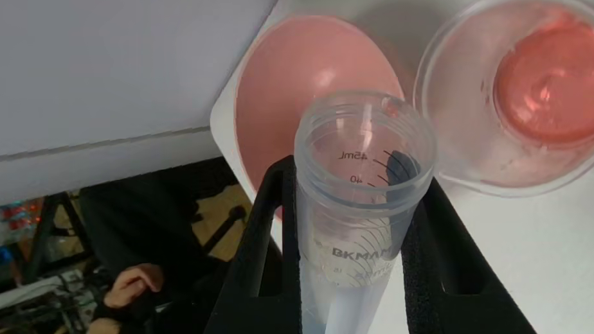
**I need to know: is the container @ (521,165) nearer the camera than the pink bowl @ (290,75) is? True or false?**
True.

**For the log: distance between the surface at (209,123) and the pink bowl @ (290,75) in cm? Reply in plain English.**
In the real scene, the surface at (209,123) and the pink bowl @ (290,75) are separated by 19.9 centimeters, point to point.

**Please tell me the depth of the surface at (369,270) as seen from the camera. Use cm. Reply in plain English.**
From where the picture was taken, the surface at (369,270) is about 11.2 centimeters away.

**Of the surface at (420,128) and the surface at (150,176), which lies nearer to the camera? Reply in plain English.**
From the camera's viewpoint, the closer of the surface at (420,128) and the surface at (150,176) is the surface at (420,128).

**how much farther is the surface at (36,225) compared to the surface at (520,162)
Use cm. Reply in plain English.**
The surface at (36,225) sits deeper in the scene than the surface at (520,162), by 85.2 centimeters.

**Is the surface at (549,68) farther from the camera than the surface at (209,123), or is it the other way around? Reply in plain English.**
Of the pair the surface at (549,68) and the surface at (209,123), the one farther out is the surface at (209,123).

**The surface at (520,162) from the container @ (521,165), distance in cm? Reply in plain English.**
The surface at (520,162) and the container @ (521,165) sit about 0.2 centimeters from each other.

